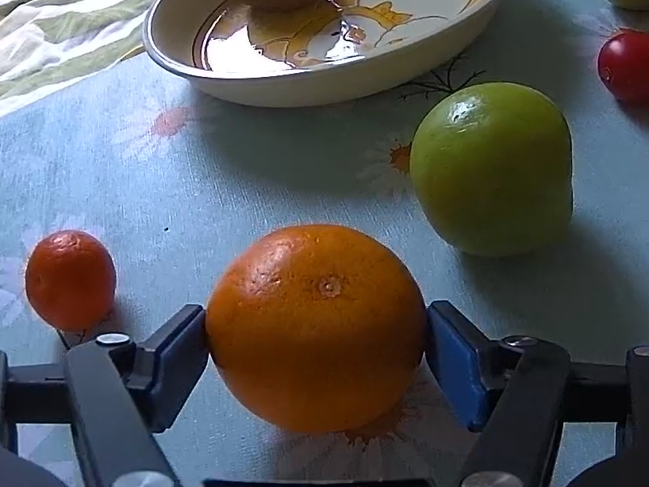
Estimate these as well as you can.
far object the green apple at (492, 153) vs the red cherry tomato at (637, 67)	The red cherry tomato.
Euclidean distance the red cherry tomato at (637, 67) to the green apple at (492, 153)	10 cm.
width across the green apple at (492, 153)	5 cm.
